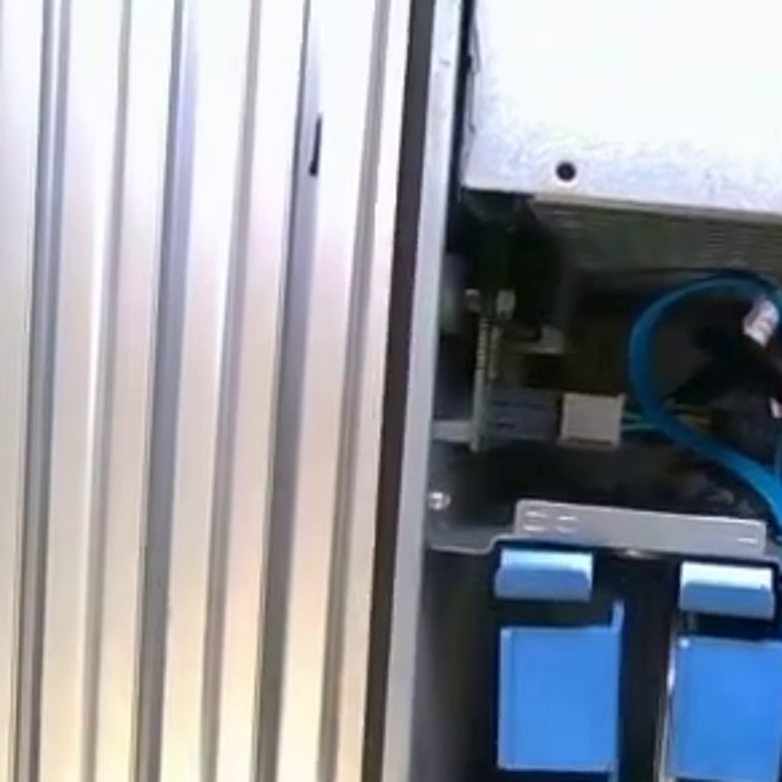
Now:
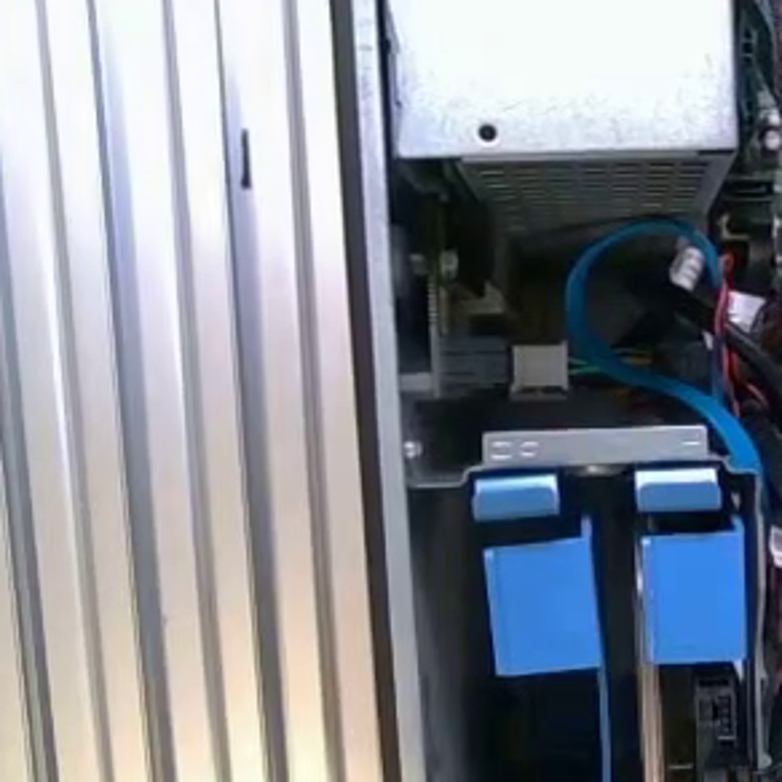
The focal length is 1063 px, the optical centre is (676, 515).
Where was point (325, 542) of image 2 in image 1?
[345, 557]
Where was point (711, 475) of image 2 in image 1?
[765, 578]
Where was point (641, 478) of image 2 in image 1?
[687, 572]
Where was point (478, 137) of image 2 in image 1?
[554, 175]
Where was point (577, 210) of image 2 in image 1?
[654, 257]
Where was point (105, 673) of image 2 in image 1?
[101, 663]
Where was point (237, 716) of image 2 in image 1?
[230, 725]
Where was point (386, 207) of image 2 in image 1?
[443, 237]
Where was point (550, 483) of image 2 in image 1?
[584, 564]
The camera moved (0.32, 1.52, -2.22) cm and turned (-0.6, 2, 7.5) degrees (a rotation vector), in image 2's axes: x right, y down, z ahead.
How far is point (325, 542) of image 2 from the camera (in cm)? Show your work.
Match in image 1: (345, 557)
Lens distortion: small
Corrected for the turn = (345, 557) rotated by (0.6, -2, -7.5) degrees = (312, 592)
Disparity in y = 592 - 542 = 50 px
Pixels from centre = 592 - 515 = 77 px
Depth = (focal length · move down - pixels from centre · move ahead) / disparity = (1063 · 1.52 - 77 · (-2.22)) / 50 = (1615.76 - (-170.94)) / 50 = 1786.7 / 50 = 35.7 cm
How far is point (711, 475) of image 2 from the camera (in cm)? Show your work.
Match in image 1: (765, 578)
Lens distortion: small
Corrected for the turn = (765, 578) rotated by (0.6, -2, -7.5) degrees = (735, 557)
Disparity in y = 557 - 475 = 82 px
Pixels from centre = 557 - 515 = 42 px
Depth = (focal length · move down - pixels from centre · move ahead) / disparity = (1063 · 1.52 - 42 · (-2.22)) / 82 = (1615.76 - (-93.24)) / 82 = 1709 / 82 = 20.8 cm
